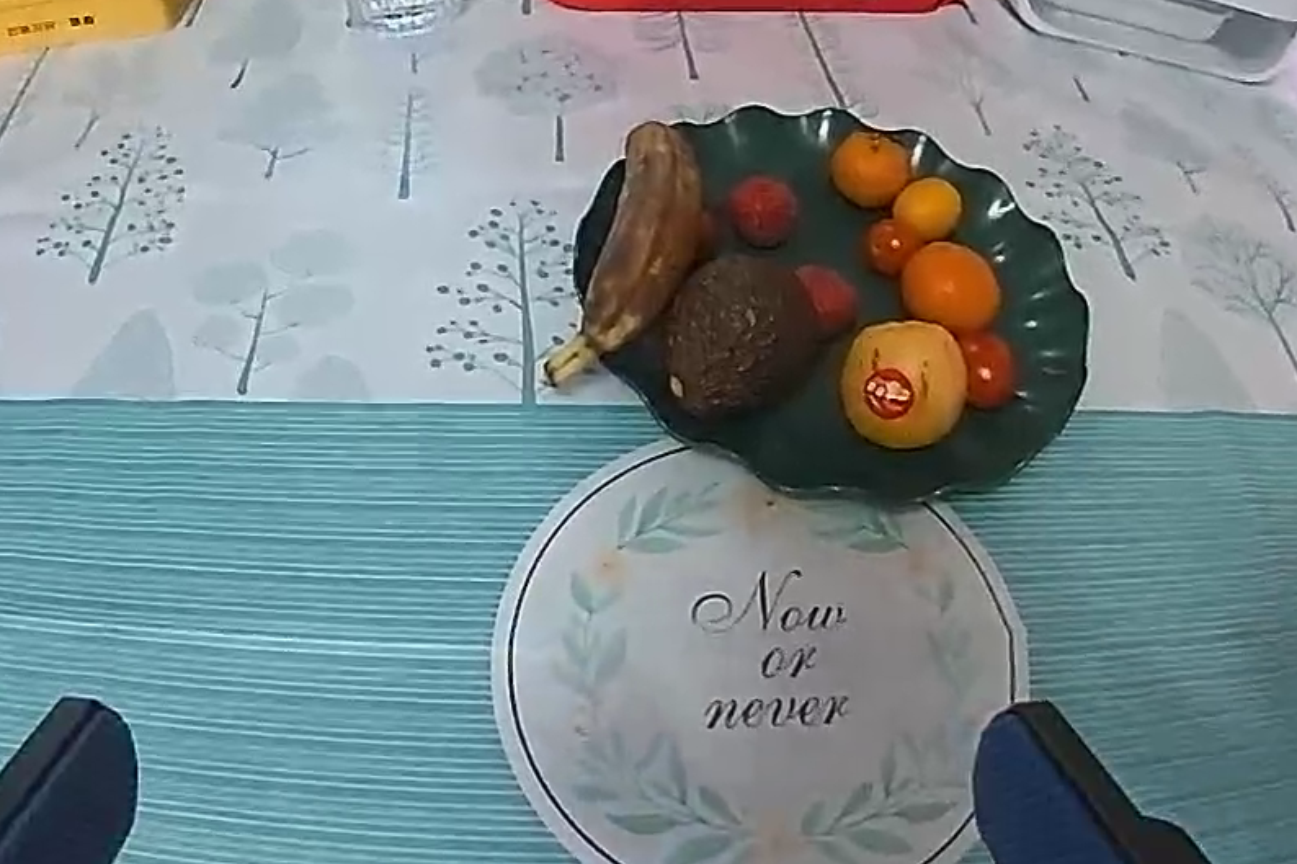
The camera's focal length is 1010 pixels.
[request] Suppose the picture is spun 180°: on which side of the dark avocado at <744, 332> does the tomato at <989, 361> land, right or left?
[reply] left
[request] If I exchange the positions of the dark avocado at <744, 332> and the tomato at <989, 361>, which way does the tomato at <989, 361> travel in this photo, right or left?
[reply] left
